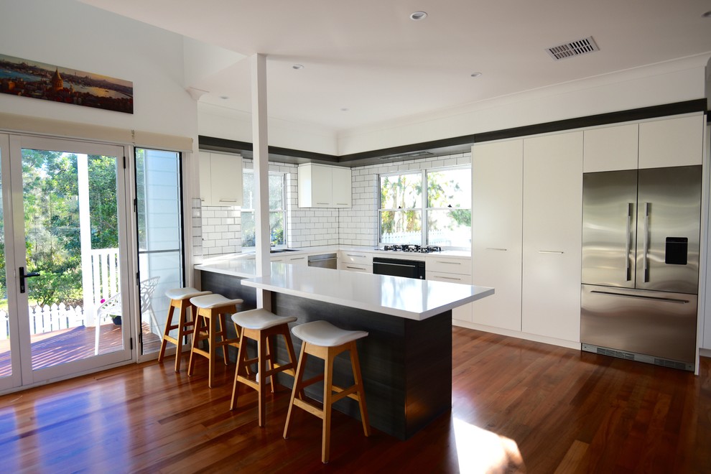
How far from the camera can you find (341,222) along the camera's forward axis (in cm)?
679

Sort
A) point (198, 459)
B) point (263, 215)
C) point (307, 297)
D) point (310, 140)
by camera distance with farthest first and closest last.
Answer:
point (310, 140)
point (263, 215)
point (307, 297)
point (198, 459)

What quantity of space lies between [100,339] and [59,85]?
86.8 inches

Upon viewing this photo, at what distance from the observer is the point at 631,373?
342cm

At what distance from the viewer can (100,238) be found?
11.5ft

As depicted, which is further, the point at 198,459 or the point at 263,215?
the point at 263,215

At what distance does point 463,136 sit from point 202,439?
4069mm

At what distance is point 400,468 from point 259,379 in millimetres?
1058

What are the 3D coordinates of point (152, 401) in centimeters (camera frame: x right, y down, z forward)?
(-152, 123, 292)

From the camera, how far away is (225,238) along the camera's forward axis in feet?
16.7

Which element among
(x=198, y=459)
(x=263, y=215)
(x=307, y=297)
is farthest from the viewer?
(x=263, y=215)

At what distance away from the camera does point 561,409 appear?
279 centimetres

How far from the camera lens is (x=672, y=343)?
11.3 ft

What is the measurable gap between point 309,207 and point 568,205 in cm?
362

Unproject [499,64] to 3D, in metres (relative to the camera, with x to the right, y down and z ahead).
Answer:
(1.25, -1.50, 3.39)

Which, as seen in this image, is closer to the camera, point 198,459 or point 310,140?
point 198,459

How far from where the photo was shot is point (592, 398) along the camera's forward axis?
2.95 m

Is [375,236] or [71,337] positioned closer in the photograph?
[71,337]

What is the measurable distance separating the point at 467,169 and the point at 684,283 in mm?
2679

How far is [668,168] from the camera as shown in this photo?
3424 mm

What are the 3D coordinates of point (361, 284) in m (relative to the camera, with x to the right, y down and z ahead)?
(0.04, 0.34, 2.87)

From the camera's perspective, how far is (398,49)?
306 centimetres

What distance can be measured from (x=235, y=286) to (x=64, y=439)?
1.67 m
